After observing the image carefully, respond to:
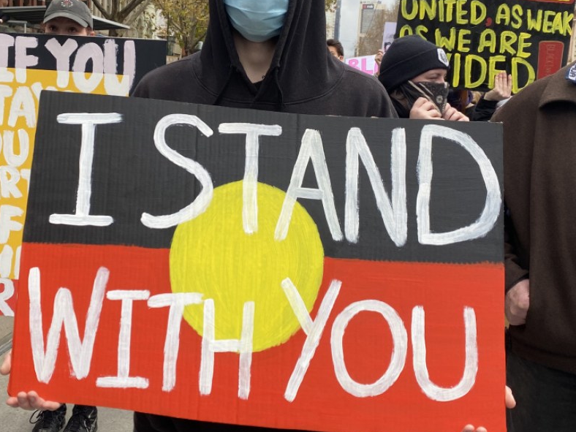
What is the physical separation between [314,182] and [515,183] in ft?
2.81

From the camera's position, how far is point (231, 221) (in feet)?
4.65

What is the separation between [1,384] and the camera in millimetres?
3619

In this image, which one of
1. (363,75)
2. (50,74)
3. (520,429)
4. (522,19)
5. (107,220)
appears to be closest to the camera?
(107,220)

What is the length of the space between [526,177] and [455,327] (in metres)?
0.76

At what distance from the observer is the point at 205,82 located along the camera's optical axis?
1605 mm

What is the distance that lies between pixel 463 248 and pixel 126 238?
713mm

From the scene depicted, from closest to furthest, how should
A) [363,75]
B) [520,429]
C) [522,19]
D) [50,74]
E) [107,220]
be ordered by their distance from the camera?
[107,220] < [363,75] < [520,429] < [50,74] < [522,19]

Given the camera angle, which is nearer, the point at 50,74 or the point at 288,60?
the point at 288,60

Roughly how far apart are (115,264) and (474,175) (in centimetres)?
79

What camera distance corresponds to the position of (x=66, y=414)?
328 cm

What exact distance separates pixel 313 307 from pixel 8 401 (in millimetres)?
676

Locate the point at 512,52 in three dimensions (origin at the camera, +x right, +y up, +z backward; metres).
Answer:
(1.46, 1.06, -4.42)

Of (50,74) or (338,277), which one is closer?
(338,277)

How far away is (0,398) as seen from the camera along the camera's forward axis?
347 cm

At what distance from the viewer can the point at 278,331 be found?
1.41 metres

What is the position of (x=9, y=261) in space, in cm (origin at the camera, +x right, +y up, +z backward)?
(-126, -21, -297)

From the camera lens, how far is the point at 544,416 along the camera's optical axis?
6.76 ft

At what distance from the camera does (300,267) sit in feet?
4.68

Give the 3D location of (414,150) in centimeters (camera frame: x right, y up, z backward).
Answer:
(27, 14, -147)

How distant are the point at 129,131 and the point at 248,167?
27 cm

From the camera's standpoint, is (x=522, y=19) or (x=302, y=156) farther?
(x=522, y=19)

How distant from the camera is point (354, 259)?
1440 mm
